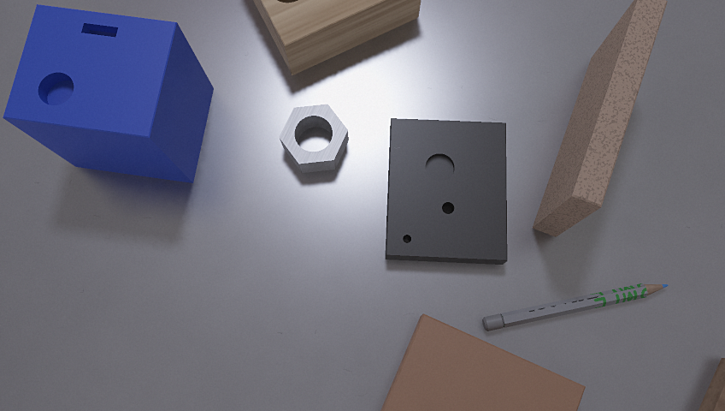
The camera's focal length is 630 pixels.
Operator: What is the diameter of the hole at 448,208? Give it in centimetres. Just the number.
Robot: 0.7
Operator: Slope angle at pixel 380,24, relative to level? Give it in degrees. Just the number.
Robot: 90
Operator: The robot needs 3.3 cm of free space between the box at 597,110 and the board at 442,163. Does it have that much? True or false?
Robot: False
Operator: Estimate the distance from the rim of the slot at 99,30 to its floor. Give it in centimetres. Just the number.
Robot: 0.6
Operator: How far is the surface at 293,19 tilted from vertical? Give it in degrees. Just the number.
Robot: 90
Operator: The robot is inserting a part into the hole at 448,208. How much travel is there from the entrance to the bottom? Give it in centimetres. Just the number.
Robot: 0.9
